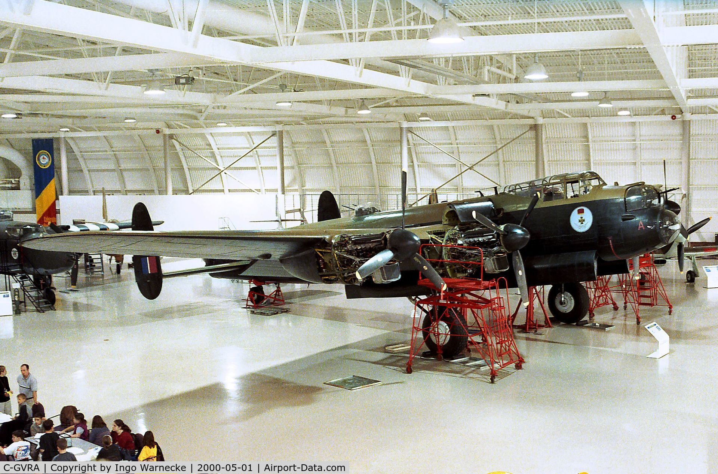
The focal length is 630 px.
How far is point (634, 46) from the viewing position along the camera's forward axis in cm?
1236

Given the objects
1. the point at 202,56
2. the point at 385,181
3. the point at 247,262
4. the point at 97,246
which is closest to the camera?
the point at 97,246

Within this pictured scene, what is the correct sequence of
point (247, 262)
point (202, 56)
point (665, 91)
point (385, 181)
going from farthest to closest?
1. point (385, 181)
2. point (665, 91)
3. point (247, 262)
4. point (202, 56)

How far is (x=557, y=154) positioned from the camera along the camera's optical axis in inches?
1346

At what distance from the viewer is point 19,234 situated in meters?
22.8

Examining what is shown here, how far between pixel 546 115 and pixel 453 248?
21.2 m

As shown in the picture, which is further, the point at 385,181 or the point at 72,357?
the point at 385,181

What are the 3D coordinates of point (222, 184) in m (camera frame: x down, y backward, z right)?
(-3.61, -42.78, -9.32)

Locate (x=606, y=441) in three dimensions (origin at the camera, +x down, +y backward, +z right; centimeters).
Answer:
(310, -948, 375)

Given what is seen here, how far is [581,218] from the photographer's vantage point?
1490 centimetres

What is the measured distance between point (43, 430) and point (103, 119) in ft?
103

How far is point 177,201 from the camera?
113 ft

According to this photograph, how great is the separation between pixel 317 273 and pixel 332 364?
111 inches

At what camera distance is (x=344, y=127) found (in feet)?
116

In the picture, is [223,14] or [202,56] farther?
[223,14]

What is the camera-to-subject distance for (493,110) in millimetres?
31438

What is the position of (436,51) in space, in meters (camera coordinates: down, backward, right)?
(-3.88, -13.09, 1.63)

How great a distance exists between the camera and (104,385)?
12906 millimetres

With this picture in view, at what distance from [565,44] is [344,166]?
27.2 metres

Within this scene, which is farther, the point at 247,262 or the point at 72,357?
the point at 247,262

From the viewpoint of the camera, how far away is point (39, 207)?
3716cm

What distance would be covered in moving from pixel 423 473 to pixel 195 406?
489cm

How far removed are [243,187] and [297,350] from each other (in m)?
28.2
